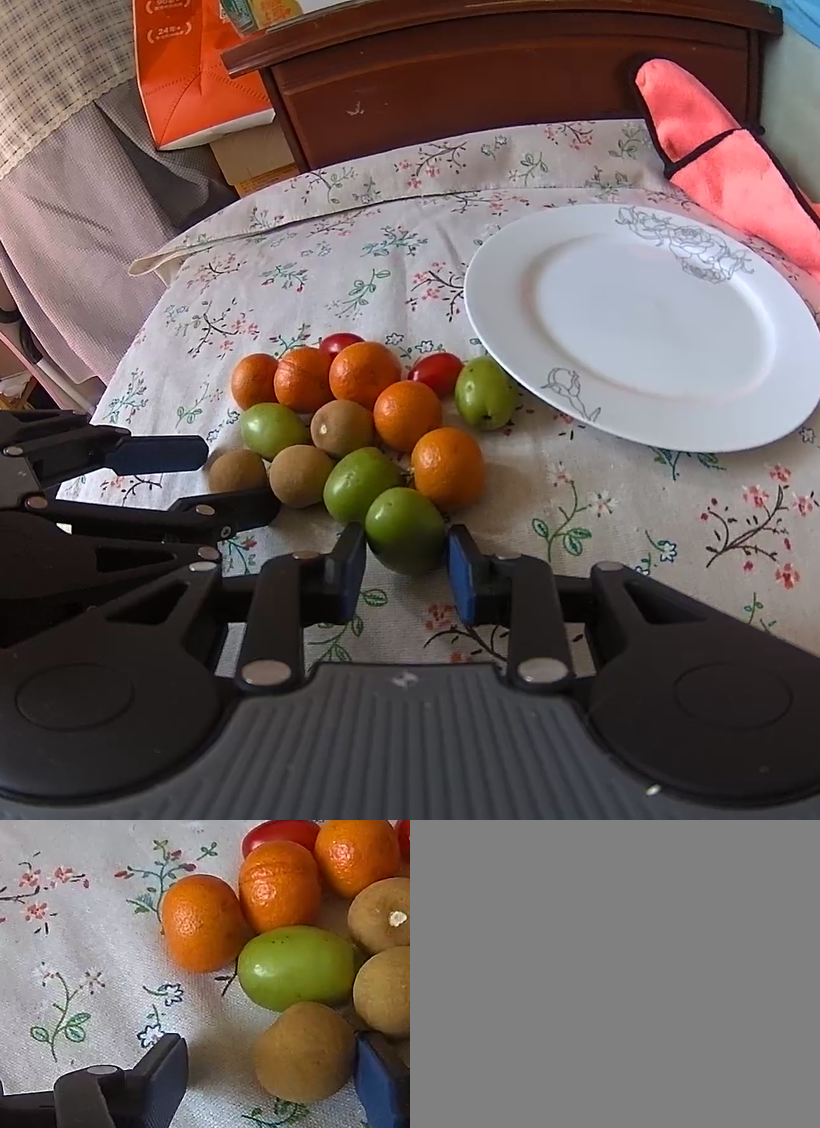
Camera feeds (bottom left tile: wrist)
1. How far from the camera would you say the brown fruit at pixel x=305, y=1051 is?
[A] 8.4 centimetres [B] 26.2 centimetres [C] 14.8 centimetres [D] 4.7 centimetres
[C]
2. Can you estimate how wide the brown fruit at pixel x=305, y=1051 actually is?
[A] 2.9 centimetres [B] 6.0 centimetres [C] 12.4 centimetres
[A]
